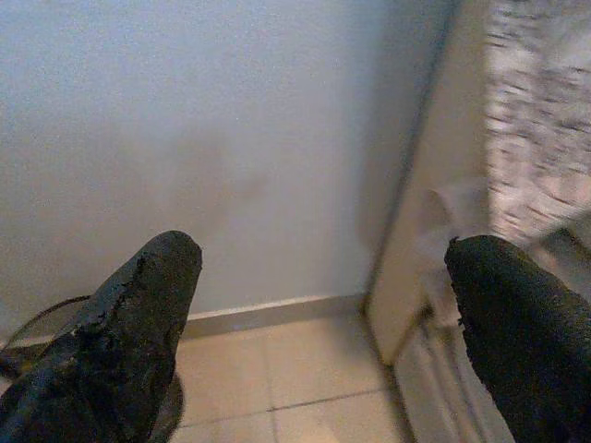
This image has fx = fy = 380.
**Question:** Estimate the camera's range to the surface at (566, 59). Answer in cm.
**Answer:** 21.6 centimetres

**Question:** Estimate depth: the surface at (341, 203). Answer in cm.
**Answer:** 56.3 centimetres

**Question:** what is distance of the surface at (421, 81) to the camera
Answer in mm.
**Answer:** 421 millimetres

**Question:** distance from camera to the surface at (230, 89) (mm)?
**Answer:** 397 millimetres

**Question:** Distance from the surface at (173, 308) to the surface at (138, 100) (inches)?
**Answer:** 14.5 inches

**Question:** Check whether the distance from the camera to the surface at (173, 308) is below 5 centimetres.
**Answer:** no

